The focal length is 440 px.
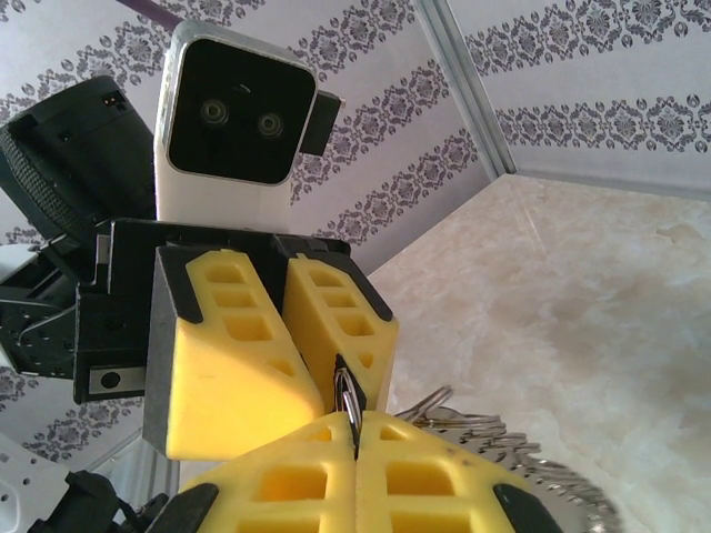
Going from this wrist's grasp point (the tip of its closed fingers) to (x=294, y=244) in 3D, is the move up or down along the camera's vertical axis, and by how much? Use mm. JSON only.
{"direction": "up", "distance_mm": 45}

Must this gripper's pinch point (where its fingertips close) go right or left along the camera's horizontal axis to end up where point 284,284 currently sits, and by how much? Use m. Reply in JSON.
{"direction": "left", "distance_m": 0.024}

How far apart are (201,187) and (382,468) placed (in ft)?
0.39

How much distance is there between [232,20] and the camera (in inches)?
24.84

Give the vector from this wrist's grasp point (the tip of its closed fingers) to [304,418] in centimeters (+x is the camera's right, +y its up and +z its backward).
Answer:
(-1.2, 0.4, 0.0)

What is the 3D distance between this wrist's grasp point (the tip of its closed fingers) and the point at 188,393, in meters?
0.04

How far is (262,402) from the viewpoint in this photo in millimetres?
95

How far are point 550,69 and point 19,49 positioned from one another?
0.71 m

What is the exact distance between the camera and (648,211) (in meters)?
0.51

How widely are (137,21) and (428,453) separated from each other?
71.6 cm

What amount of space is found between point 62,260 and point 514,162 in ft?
2.54

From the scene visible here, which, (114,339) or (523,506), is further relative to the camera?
(114,339)

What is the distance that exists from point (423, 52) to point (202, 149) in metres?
0.70

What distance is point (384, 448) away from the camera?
0.244 feet

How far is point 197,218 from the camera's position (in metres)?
0.16

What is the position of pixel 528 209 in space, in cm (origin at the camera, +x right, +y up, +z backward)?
(26.1, 9.4, -66.0)

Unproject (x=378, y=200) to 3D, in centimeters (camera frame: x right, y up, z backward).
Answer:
(4.0, 12.7, -78.6)

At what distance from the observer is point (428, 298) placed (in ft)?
2.02

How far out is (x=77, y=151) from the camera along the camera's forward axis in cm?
18.4

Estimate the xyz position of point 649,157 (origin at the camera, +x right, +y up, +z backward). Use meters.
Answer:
(0.376, 0.146, -0.553)

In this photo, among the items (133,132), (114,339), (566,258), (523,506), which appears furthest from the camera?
(566,258)

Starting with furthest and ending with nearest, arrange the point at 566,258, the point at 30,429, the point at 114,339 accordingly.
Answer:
the point at 30,429
the point at 566,258
the point at 114,339

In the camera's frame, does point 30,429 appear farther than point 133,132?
Yes

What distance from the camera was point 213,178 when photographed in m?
0.15

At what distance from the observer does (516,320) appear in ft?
1.61

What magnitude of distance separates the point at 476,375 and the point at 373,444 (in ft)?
1.34

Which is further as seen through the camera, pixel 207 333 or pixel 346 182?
pixel 346 182
